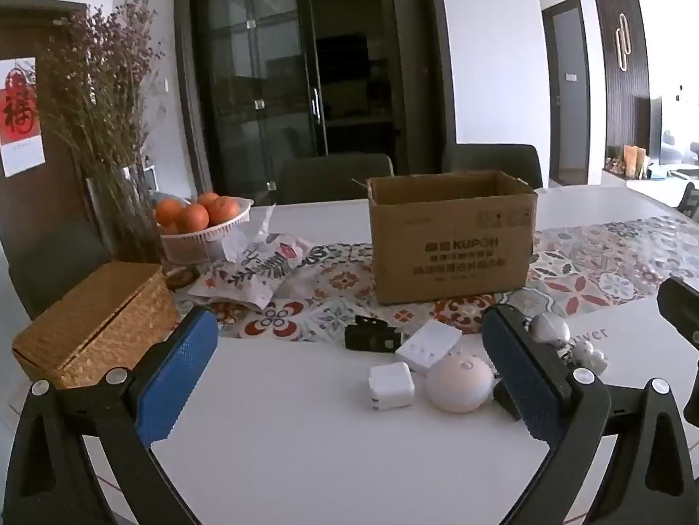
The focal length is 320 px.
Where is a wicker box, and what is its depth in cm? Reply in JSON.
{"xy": [93, 325], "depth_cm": 28.2}
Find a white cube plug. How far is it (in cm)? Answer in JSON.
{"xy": [391, 386], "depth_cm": 28.2}
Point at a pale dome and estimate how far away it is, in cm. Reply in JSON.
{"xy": [459, 383], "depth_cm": 26.7}
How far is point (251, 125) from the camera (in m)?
1.830
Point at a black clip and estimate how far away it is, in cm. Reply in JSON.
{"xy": [372, 335], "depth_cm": 36.2}
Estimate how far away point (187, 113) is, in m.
1.706
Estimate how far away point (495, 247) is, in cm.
40.4
